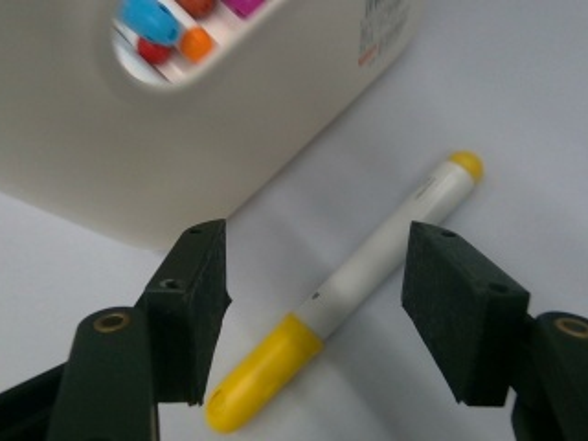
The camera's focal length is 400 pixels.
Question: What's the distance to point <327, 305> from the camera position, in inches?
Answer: I'd estimate 5.6 inches.

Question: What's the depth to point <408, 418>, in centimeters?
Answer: Point <408, 418> sits about 13.8 centimeters away.

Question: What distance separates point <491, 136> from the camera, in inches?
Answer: It's roughly 6.6 inches from the lens.

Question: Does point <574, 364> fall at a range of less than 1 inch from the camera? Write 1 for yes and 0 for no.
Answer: 0

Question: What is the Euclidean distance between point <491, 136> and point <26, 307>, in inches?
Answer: Best guess: 8.3 inches.

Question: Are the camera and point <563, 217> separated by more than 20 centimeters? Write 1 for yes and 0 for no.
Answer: 0

